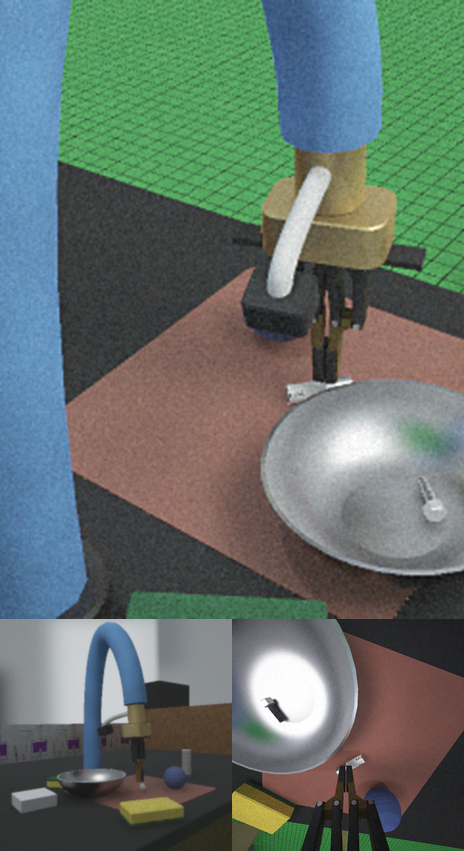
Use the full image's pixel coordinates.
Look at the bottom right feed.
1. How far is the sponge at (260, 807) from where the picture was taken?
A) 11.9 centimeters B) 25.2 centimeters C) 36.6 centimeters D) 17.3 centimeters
D)
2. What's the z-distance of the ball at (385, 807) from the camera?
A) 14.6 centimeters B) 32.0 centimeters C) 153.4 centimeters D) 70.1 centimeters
A)
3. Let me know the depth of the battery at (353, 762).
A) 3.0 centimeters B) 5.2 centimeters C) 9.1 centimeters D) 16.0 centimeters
D)
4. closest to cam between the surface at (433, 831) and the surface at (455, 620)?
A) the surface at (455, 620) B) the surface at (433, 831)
A)
